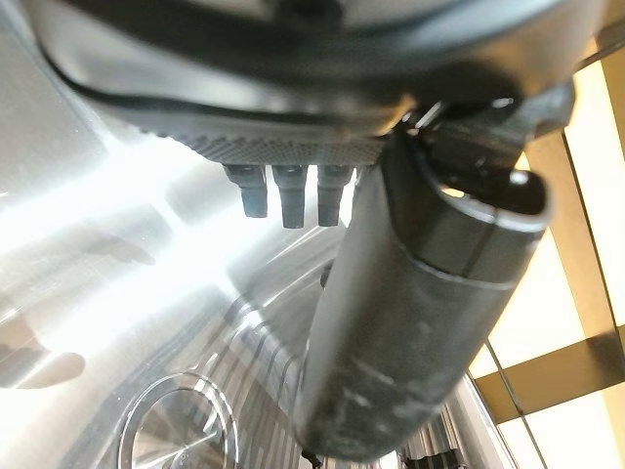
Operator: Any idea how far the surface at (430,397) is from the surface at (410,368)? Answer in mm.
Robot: My estimate is 11 millimeters.
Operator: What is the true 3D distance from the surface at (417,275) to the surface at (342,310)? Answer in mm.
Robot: Roughly 21 millimeters in a straight line.
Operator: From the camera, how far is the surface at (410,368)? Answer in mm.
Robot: The camera is 64 millimeters from the surface at (410,368).
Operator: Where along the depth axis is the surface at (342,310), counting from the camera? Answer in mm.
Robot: Roughly 68 millimeters from the viewpoint.
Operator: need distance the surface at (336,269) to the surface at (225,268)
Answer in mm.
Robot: 345 millimeters or so.
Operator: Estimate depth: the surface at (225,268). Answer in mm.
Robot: Close to 390 millimeters.
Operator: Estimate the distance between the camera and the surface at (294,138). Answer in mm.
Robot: 68 millimeters, roughly.
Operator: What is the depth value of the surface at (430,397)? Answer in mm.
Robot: 69 millimeters, roughly.
